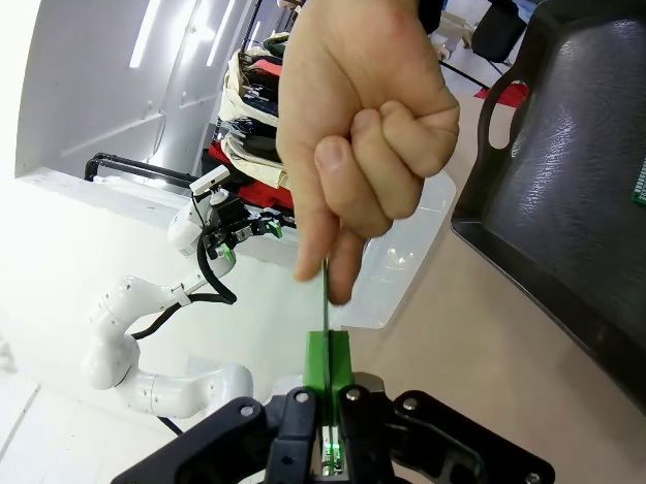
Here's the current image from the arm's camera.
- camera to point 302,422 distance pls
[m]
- Approximately 0.09m
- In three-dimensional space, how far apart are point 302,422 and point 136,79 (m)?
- Approximately 3.47m
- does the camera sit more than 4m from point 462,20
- No
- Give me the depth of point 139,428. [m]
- Approximately 2.51m
